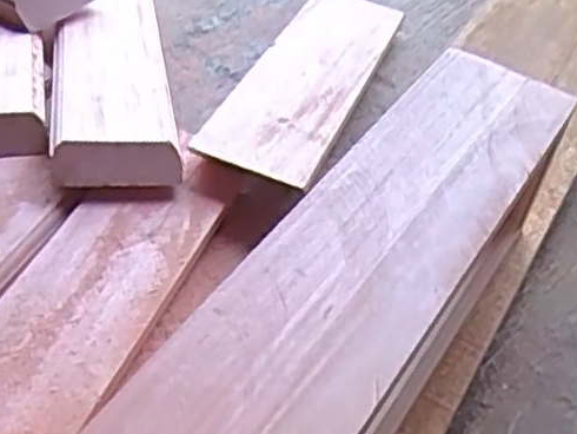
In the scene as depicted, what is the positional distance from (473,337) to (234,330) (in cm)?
26.3

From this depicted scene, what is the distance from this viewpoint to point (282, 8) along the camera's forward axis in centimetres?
101.4

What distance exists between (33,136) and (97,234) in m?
0.132

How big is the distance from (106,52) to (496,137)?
0.431 m

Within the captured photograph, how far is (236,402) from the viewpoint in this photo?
0.414 metres

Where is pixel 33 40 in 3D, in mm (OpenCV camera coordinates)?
(-255, -176, 817)

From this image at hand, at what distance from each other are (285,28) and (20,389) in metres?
0.513

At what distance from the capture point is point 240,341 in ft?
1.448

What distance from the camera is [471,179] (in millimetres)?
549

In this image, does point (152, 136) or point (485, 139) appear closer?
point (485, 139)

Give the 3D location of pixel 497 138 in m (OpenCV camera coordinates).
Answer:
(0.148, -0.056, 0.583)

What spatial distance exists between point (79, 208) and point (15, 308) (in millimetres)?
113

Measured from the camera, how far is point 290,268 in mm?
478

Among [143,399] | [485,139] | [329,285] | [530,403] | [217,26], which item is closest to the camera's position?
[143,399]

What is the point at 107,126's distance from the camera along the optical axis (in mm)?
726

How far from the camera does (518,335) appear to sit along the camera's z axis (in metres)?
0.691

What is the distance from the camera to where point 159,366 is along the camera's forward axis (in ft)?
1.386

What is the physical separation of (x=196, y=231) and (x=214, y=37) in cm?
35.4

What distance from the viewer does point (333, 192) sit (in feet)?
1.730

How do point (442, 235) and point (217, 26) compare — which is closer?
point (442, 235)

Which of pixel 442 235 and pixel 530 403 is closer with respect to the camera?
pixel 442 235

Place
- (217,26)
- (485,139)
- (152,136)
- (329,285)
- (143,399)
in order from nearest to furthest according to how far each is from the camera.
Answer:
(143,399)
(329,285)
(485,139)
(152,136)
(217,26)

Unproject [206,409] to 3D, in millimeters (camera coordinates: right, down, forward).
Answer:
(-41, 96, 410)
